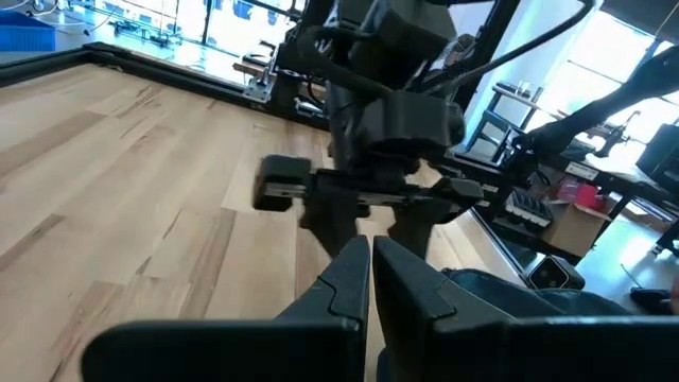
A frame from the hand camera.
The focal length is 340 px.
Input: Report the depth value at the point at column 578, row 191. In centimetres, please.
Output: Roughly 217.6 cm
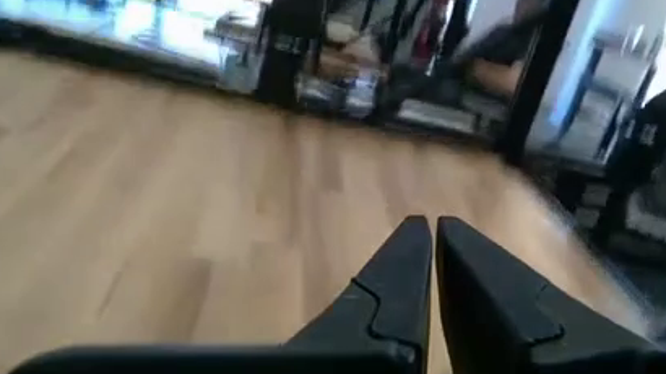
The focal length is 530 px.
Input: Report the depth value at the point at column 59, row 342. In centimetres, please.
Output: Roughly 32.2 cm
